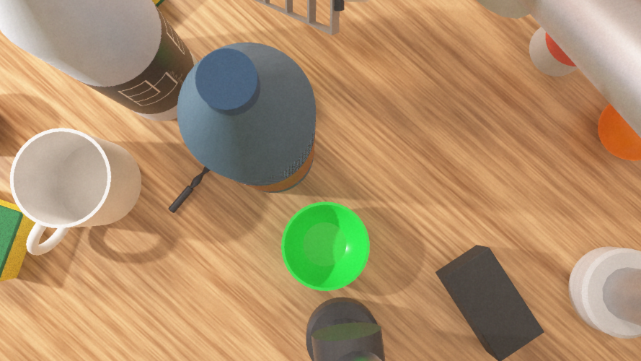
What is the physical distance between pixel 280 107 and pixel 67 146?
339mm

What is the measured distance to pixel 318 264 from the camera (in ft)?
1.80

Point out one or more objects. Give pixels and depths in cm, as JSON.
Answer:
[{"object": "block", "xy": [489, 302], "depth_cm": 51.4}, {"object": "mug", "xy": [72, 183], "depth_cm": 55.1}, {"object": "bowl", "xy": [325, 246], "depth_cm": 55.2}]

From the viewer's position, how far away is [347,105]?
565 millimetres

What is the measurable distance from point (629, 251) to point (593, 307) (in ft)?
0.22

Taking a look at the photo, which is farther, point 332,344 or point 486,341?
point 486,341

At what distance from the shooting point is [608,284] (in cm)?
51.6

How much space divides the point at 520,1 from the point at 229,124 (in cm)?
24.6

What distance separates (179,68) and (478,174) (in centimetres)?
32.7

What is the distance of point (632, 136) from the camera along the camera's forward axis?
0.51 metres

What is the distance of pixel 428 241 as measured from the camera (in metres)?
0.56

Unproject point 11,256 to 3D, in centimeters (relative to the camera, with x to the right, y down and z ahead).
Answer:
(-31.1, 7.7, 52.3)

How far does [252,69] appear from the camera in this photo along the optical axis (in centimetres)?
25.1

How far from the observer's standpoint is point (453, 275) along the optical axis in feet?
1.69

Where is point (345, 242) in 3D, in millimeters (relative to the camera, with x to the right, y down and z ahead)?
(27, 66, 552)

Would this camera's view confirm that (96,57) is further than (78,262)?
No

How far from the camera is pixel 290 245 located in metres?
0.54

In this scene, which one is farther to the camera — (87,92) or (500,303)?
(87,92)
